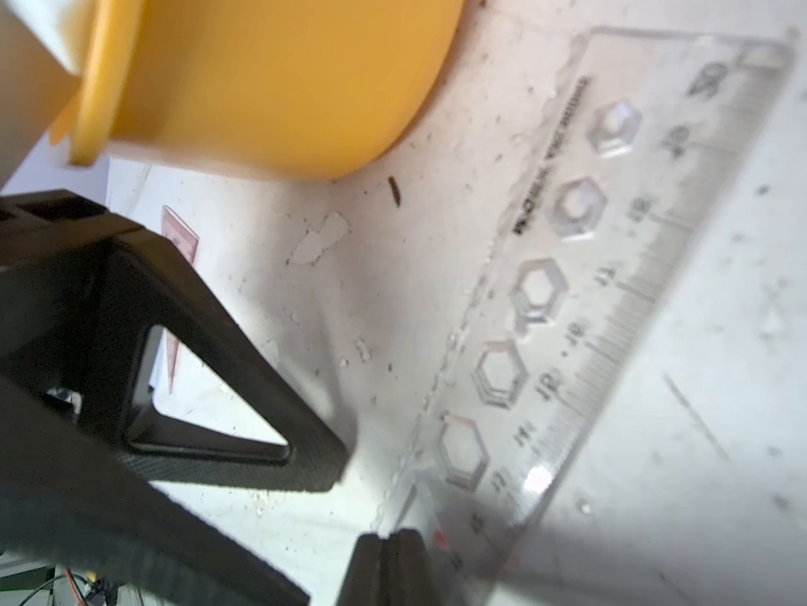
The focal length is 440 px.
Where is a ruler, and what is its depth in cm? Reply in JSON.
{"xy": [654, 123], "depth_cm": 6.7}
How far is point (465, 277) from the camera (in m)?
0.094
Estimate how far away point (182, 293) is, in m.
0.114
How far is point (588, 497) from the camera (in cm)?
7.2
